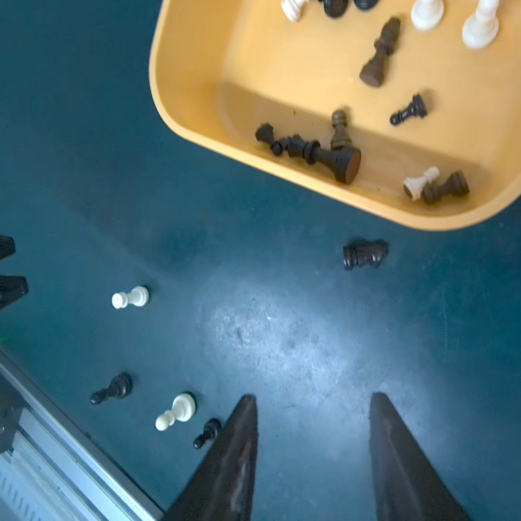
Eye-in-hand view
Teleop check — nudging the hand 10 in forward, would it still be short of the small cream pawn located at <480, 26>? Yes or no?
Answer: No.
What two moves in the plane perpendicular to the gripper's axis would put the TCP in line with the small cream pawn located at <480, 26>?
Answer: 4.4 in right; 4.4 in up.
